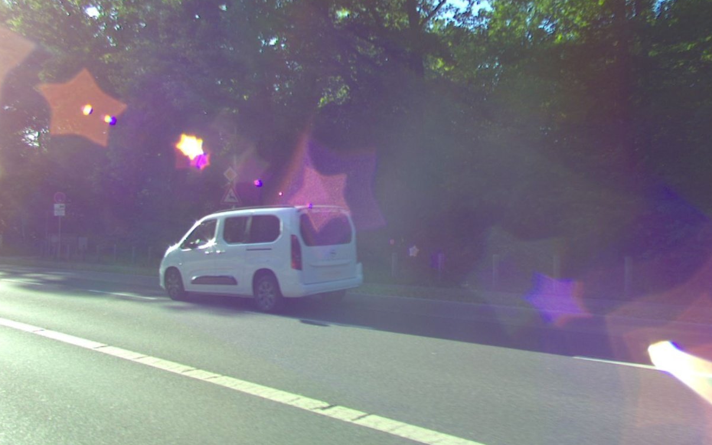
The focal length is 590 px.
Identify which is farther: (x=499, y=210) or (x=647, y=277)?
(x=499, y=210)

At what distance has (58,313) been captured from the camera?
10866mm

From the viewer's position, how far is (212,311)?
422 inches

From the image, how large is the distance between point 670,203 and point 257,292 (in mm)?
10381

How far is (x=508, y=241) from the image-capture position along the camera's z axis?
650 inches

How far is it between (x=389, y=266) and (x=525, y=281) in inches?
308

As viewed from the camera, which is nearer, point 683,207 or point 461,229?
point 683,207

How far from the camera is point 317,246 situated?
30.6 ft

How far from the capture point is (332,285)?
9.19 meters

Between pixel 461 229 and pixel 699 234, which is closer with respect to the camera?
pixel 699 234

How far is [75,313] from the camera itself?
10.7m

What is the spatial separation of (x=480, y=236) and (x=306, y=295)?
10.0 m

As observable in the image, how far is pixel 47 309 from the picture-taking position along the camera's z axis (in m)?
11.6

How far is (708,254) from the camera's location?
13.7m

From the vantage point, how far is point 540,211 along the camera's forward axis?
15.9 meters

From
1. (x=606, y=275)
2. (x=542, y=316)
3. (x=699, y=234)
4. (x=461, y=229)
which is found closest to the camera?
(x=542, y=316)

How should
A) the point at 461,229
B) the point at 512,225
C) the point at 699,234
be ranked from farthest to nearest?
the point at 461,229
the point at 512,225
the point at 699,234

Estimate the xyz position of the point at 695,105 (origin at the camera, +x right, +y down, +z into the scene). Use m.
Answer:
(9.28, -3.10, 16.02)

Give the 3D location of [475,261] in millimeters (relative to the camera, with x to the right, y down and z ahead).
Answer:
(3671, 1164, 17985)

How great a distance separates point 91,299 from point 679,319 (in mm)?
11439

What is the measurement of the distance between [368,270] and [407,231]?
1.25 m

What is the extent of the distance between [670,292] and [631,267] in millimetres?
1558

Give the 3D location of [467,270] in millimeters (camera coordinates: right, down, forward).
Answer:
(3382, 1408, 17767)
